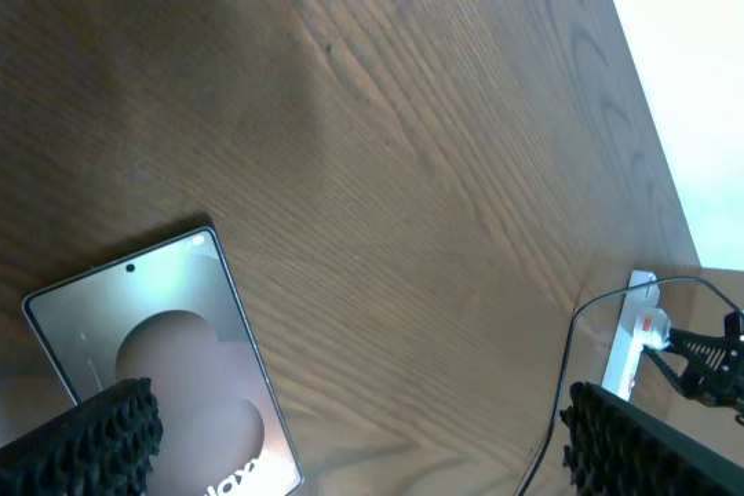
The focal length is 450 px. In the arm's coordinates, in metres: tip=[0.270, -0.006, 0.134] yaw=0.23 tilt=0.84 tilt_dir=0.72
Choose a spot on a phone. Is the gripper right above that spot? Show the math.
Phone: pixel (143, 318)
Where the gripper would land: (150, 304)
Error right in the image ≈ -0.002 m
Error up in the image ≈ -0.006 m
Image right, in the arm's axes = (cos(yaw), sin(yaw)) = (cos(0.23), sin(0.23)) = (0.974, 0.228)
Image up, in the arm's axes = (-sin(yaw), cos(yaw)) = (-0.228, 0.974)
Move = error right * image right + error up * image up = -0.002 * (0.974, 0.228) + (-0.006) * (-0.228, 0.974) = (-0.001, -0.006) m
Goal = tip + move = (0.270, -0.006) + (-0.001, -0.006) = (0.269, -0.012) m
Length of the move = sqrt((-0.001)^2 + (-0.006)^2) = 0.006 m
Lined up (within 0.02 m)? 0.006 < 0.02, so yes
